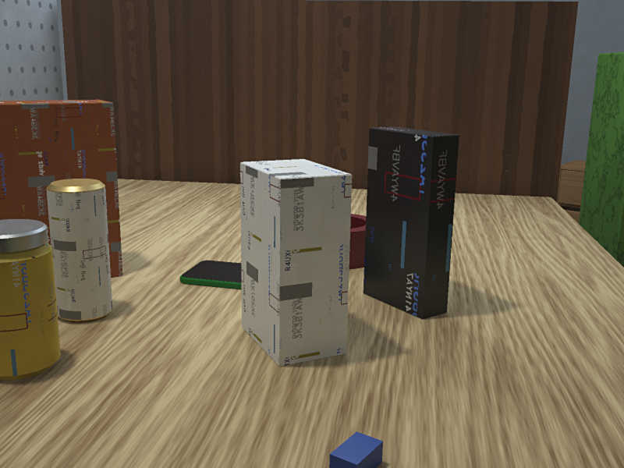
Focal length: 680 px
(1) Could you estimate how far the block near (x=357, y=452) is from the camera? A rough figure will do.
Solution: Looking through the camera, the block near (x=357, y=452) is about 0.42 m away.
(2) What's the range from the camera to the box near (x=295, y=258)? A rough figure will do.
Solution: The camera sees the box near (x=295, y=258) at a depth of 0.55 m.
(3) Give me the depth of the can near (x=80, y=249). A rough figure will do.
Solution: Along the camera's viewing axis, the can near (x=80, y=249) is 0.63 m out.
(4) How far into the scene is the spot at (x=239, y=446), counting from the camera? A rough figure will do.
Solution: From the lens, the spot at (x=239, y=446) is about 0.45 m away.
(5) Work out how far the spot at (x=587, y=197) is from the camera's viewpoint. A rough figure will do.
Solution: In this image, the depth of the spot at (x=587, y=197) is roughly 1.84 m.
